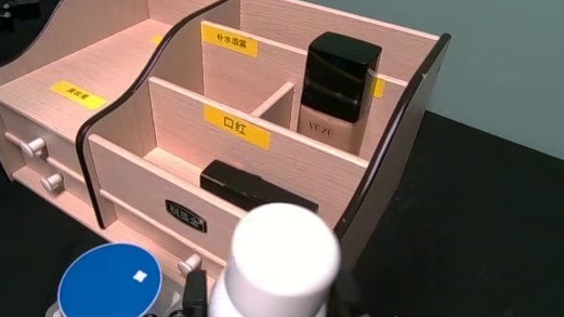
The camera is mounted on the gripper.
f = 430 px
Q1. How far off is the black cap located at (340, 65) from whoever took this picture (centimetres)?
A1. Somewhere near 23.7 centimetres.

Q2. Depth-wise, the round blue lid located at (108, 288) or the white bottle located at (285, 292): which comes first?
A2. The white bottle is closer.

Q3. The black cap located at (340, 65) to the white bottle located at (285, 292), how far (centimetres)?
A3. 15.3 centimetres or so.

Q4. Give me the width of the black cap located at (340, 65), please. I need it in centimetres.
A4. Somewhere near 3.6 centimetres.

